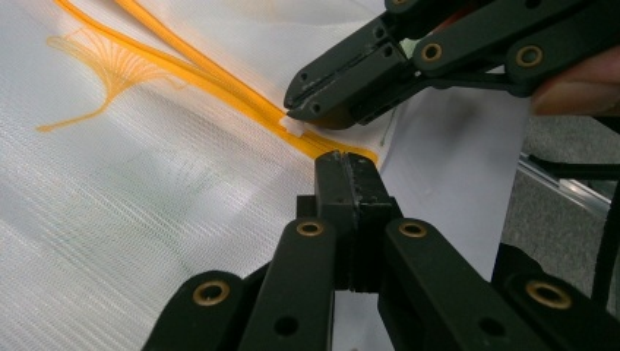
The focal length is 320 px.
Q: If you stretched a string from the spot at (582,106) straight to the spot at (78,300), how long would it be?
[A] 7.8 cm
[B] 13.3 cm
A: [B]
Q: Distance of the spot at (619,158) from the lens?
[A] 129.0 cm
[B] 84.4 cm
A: [A]
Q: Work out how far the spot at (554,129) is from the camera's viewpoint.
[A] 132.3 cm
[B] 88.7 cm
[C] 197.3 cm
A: [A]
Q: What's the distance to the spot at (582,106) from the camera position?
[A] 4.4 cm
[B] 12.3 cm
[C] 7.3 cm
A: [C]
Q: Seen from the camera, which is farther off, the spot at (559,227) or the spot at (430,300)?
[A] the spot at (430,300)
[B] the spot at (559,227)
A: [B]
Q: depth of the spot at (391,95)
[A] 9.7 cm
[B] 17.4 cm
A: [A]
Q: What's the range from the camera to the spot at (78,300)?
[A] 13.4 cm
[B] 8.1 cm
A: [B]
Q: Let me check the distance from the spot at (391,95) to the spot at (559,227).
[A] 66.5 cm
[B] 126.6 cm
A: [B]
